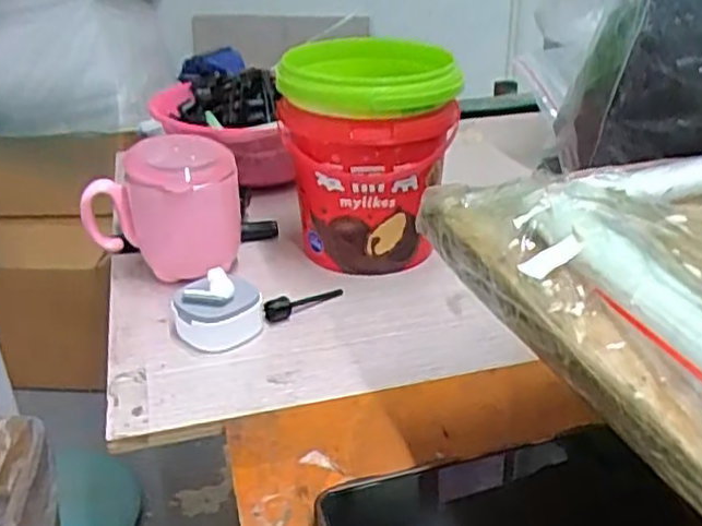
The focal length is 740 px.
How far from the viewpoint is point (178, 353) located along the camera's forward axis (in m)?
0.48

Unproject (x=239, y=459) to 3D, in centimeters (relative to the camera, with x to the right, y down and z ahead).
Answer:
(-6.0, 10.6, 39.8)

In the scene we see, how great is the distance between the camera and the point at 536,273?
0.926 ft

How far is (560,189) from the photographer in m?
0.31

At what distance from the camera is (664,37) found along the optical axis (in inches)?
15.91

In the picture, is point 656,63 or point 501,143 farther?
point 501,143

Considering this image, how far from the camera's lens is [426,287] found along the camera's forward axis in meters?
0.55

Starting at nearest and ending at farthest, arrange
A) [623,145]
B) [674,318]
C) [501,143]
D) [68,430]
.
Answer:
[674,318]
[623,145]
[501,143]
[68,430]

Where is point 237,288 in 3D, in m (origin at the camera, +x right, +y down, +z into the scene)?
(-0.075, 0.017, 0.490)

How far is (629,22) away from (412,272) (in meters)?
0.24

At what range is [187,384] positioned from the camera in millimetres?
457

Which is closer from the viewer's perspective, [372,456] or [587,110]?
[372,456]

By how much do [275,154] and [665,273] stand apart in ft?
1.55

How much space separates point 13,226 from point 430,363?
149.2 centimetres

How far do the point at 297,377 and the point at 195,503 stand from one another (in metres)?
0.97

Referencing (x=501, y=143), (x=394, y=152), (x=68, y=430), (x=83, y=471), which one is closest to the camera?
(x=394, y=152)

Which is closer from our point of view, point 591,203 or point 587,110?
point 591,203

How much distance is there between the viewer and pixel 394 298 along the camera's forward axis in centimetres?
54.0

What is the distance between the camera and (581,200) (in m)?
0.31

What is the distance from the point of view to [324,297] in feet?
1.75

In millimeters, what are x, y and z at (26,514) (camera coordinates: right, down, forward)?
(-309, 240, 718)

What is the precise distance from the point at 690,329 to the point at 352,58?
1.357ft

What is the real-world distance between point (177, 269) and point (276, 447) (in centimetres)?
18.7
